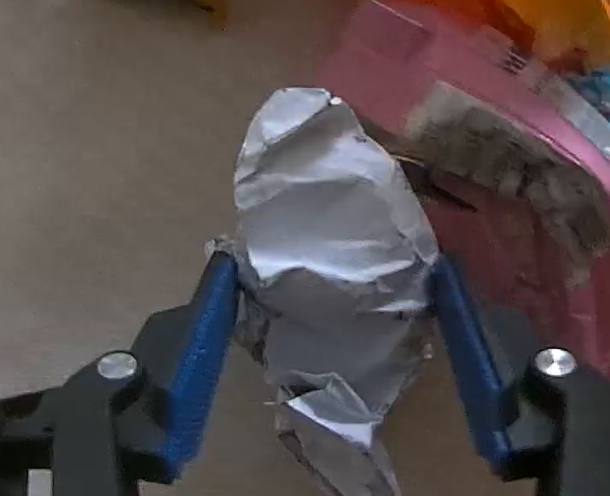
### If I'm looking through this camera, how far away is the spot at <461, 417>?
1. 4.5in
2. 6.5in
2. 6.5in

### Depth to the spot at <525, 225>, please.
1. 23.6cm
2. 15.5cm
2. 15.5cm

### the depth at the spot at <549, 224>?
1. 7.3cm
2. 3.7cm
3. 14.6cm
3. 14.6cm

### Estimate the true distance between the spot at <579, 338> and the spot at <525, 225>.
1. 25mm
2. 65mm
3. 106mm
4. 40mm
4. 40mm

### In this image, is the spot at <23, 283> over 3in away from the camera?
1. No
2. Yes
2. Yes

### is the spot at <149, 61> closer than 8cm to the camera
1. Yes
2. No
2. No

